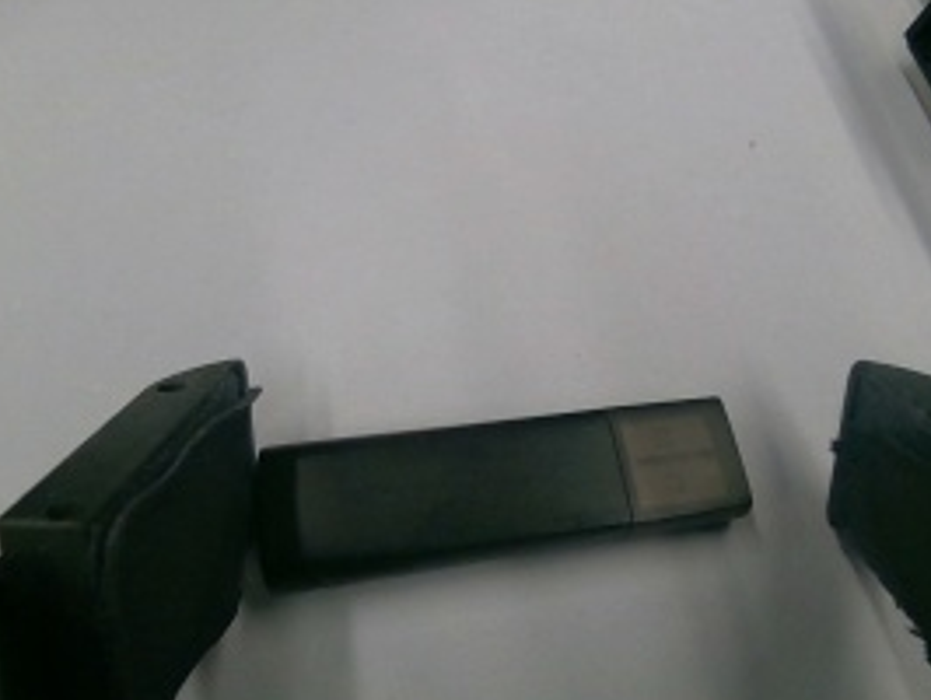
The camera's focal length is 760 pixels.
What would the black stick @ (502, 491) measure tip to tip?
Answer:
close to 60 mm
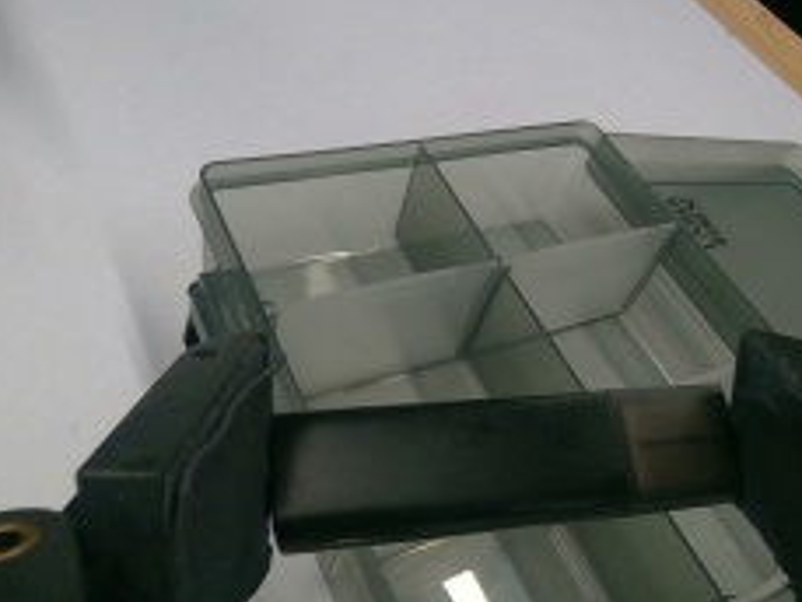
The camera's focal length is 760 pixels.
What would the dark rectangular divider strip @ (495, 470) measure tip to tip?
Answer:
close to 52 mm
